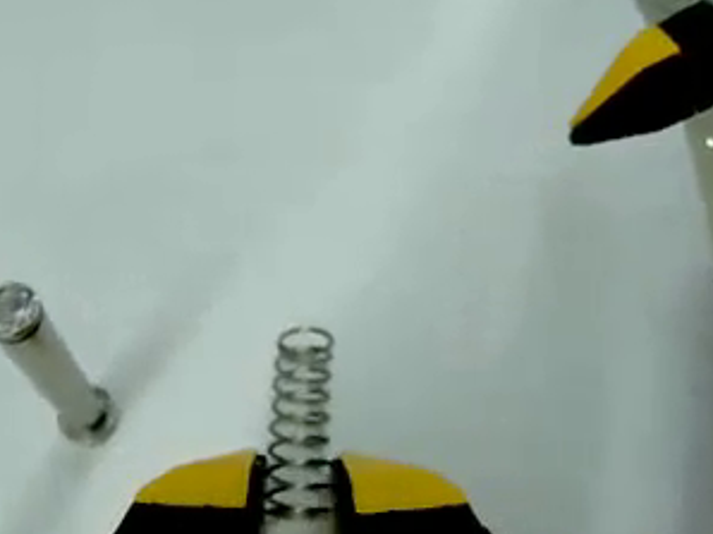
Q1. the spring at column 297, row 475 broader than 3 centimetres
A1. No

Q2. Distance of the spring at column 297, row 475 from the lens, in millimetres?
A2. 113

